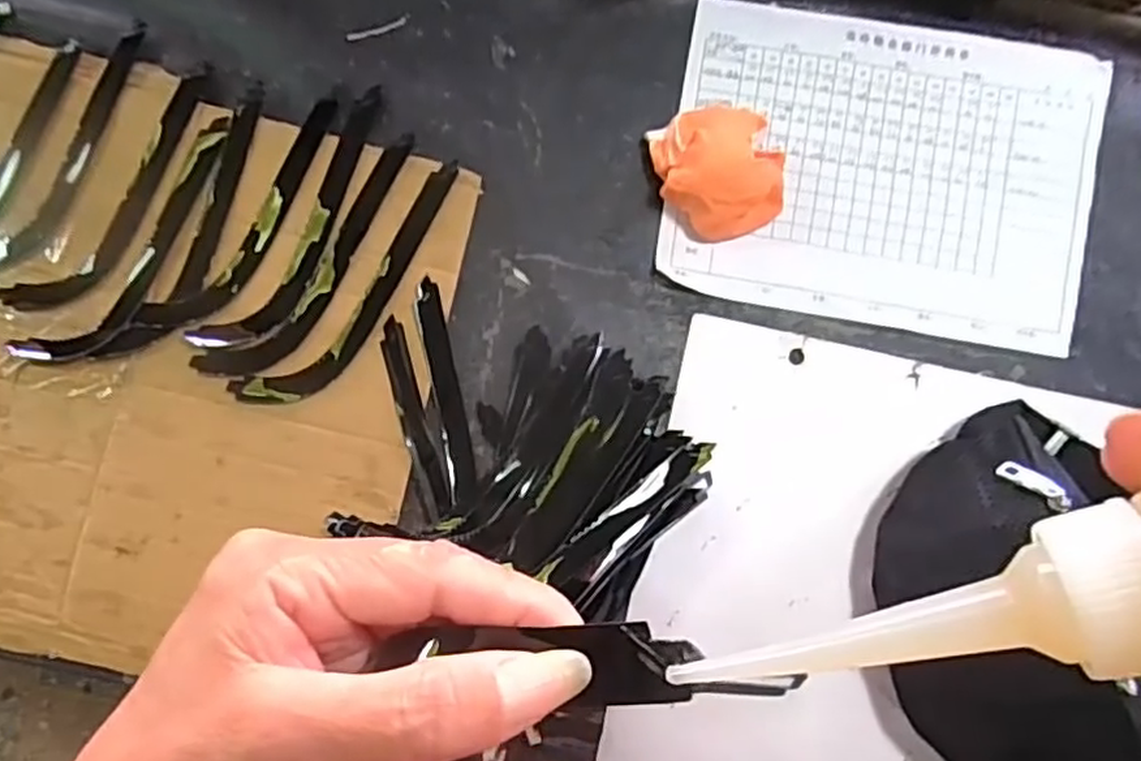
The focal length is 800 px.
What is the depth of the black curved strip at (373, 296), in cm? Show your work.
Opposite edges: (459, 170), (240, 402)
Physical size ≈ 21.6 cm
Size in pixels = √((459 - 240)² + (402 - 170)²) = 319 px
Depth = focal length × physical size / size in pixels = 800 × 21.6 / 319 = 54.2 cm
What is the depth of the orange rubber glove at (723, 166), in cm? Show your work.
Opposite edges: (648, 160), (785, 160)
Physical size ≈ 9.0 cm
Size in pixels = 785 - 648 = 137 px
Depth = focal length × physical size / size in pixels = 800 × 9.0 / 137 = 52.6 cm
